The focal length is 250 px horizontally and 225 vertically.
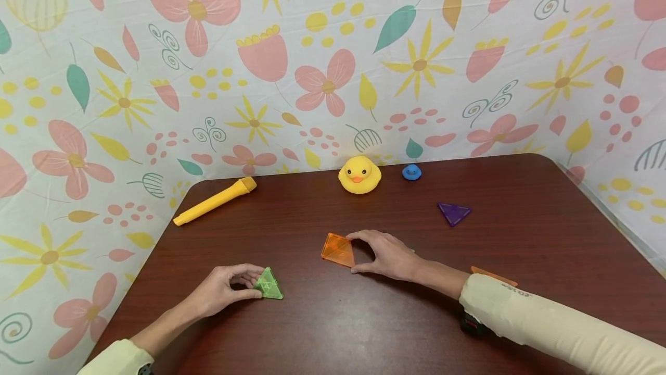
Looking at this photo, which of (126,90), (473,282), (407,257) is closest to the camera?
(473,282)

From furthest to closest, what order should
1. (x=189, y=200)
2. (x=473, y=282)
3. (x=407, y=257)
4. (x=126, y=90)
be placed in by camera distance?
(x=189, y=200) > (x=126, y=90) > (x=407, y=257) > (x=473, y=282)

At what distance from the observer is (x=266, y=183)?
74.6cm

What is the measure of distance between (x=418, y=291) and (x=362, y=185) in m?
0.272

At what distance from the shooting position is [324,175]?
2.357ft

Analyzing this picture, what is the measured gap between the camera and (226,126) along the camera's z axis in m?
0.586

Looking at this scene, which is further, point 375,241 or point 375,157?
point 375,157

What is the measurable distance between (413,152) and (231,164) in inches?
19.97

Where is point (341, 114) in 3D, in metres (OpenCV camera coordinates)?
(0.039, -0.183, 0.557)

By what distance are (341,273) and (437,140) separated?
41.6 cm

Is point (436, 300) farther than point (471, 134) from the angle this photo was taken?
No

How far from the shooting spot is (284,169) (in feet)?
2.375

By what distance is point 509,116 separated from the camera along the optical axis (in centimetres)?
54.4

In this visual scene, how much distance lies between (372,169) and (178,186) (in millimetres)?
566

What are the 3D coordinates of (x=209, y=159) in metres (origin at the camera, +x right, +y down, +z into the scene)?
(-0.328, -0.090, 0.706)

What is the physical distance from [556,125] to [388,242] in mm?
508

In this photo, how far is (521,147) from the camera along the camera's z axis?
626mm

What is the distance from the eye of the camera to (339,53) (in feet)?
1.468

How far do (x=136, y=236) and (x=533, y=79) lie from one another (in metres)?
0.914

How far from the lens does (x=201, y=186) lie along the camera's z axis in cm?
79.9

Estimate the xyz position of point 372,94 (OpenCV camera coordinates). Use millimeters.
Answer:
(101, -216, 516)

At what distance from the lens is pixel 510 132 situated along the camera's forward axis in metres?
0.584
